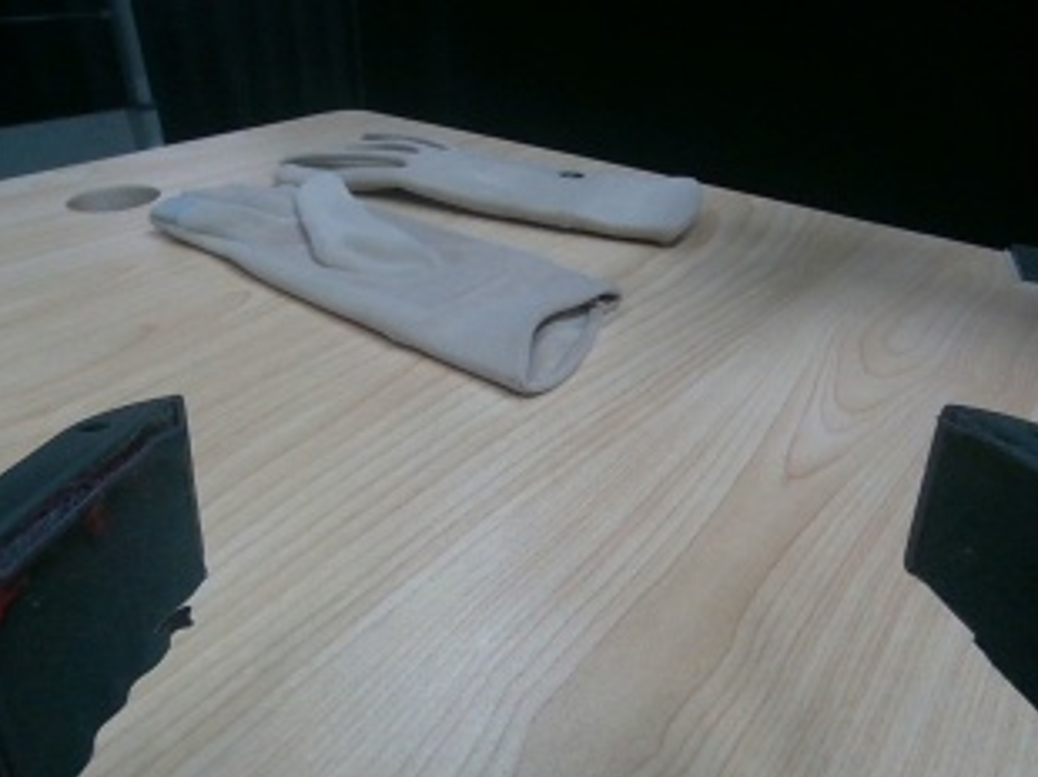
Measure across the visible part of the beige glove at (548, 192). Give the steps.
True size ≈ 23.3 cm
Edge pixels: (298, 155), (696, 214)
Size in the image = sqrt((696 - 298)^2 + (214 - 155)^2) = 402 px
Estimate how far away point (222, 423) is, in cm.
22.8
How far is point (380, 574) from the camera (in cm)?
17.6
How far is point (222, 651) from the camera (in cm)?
15.7
